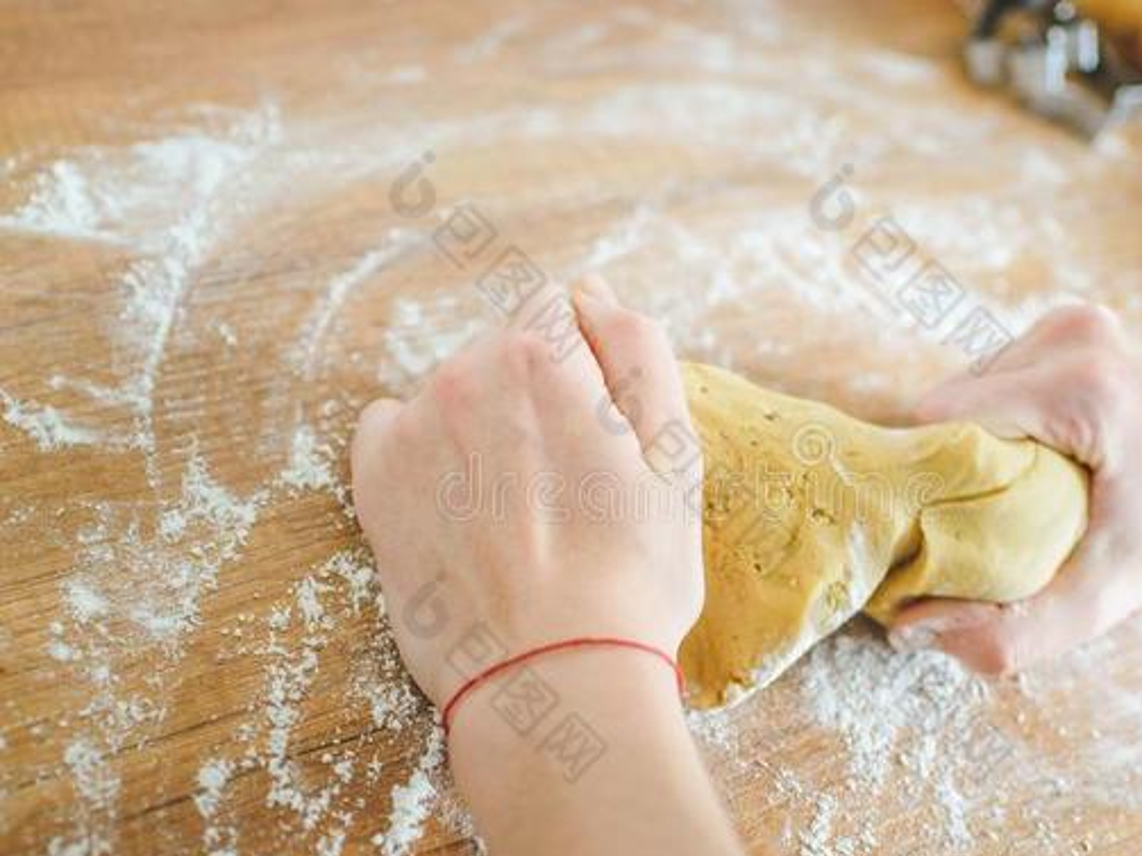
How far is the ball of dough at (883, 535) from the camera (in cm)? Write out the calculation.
Edges: (703, 524), (1087, 524)
Actual span ≈ 9.5 cm
Span in pixels = 1087 − 703 = 384 px
Focal length ≈ 1540 px
Distance = focal length × actual span / span in pixels = 1540 × 9.5 / 384 = 38.1 cm
